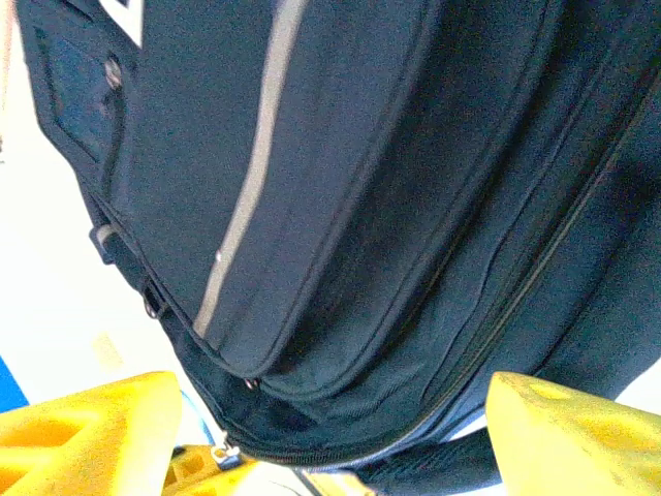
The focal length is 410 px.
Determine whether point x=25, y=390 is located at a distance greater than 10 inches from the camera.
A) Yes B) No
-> A
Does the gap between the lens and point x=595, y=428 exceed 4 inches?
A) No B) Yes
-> A
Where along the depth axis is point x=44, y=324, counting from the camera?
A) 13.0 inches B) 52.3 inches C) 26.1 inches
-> C
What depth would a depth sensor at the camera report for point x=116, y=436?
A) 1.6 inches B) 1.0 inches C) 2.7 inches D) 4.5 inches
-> C
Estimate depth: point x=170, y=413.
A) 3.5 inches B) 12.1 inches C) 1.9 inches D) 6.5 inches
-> A
